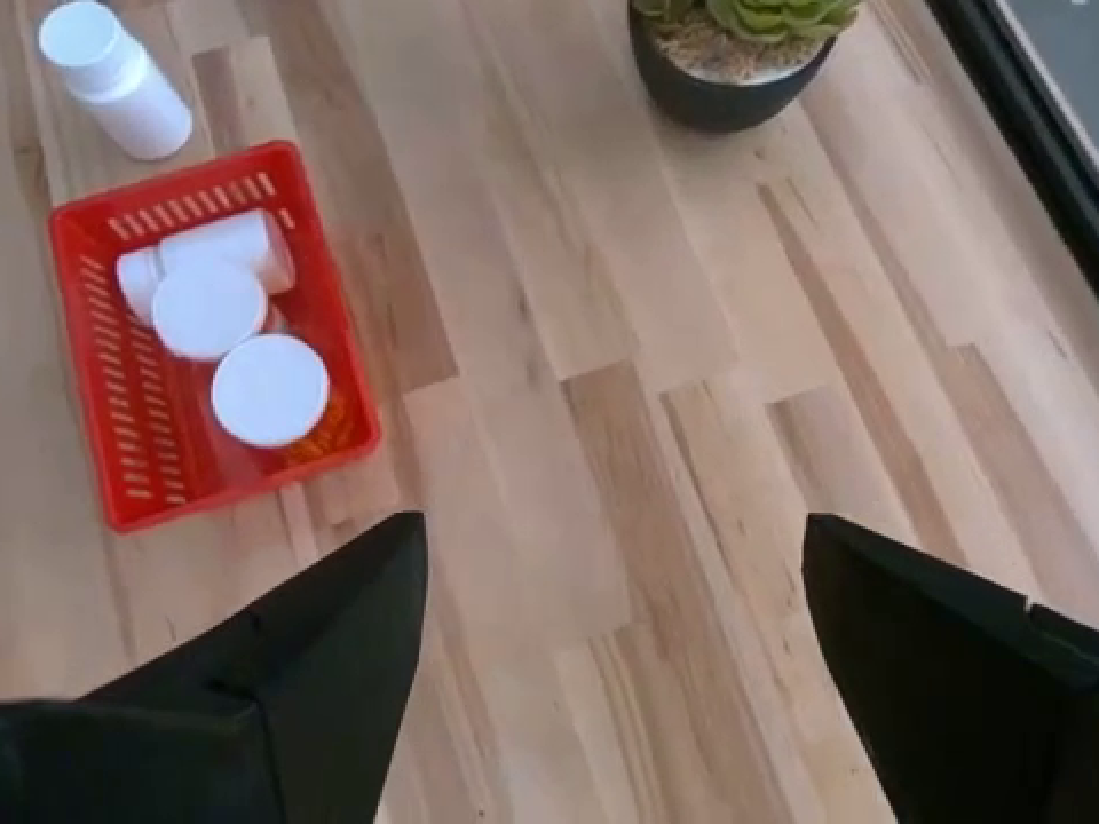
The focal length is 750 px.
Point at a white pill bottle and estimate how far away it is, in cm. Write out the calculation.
Pixel: (117, 83)
Edges: (85, 106), (145, 53)
Apparent size = √((145 − 85)² + (106 − 53)²) = 80 px
Real size ≈ 3.8 cm
Depth = focal length × real size ÷ apparent size = 750 × 3.8 ÷ 80 = 35.6 cm
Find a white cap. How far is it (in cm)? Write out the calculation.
Pixel: (271, 385)
Edges: (211, 391), (328, 391)
Apparent size = 328 − 211 = 117 px
Real size ≈ 4.6 cm
Depth = focal length × real size ÷ apparent size = 750 × 4.6 ÷ 117 = 29.5 cm
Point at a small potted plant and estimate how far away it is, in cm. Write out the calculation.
Pixel: (729, 53)
Edges: (637, 66), (820, 66)
Apparent size = 820 − 637 = 183 px
Real size ≈ 8.6 cm
Depth = focal length × real size ÷ apparent size = 750 × 8.6 ÷ 183 = 35.2 cm
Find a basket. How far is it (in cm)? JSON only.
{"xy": [172, 470], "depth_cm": 34.1}
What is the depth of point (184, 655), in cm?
6.5
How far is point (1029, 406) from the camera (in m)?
0.361
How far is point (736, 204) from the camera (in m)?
0.389
